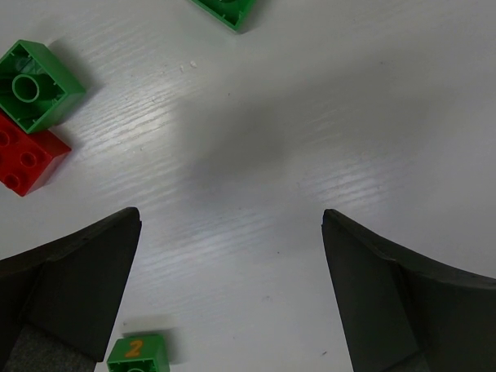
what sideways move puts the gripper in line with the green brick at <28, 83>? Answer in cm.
left by 10.1 centimeters
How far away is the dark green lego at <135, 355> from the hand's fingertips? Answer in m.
0.124 meters
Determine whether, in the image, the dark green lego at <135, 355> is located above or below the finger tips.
below
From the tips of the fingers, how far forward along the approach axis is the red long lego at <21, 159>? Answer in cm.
2.9 centimeters
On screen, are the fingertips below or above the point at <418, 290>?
above
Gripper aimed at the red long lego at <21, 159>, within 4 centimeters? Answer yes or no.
no
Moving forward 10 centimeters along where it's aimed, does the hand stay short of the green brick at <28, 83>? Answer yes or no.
no
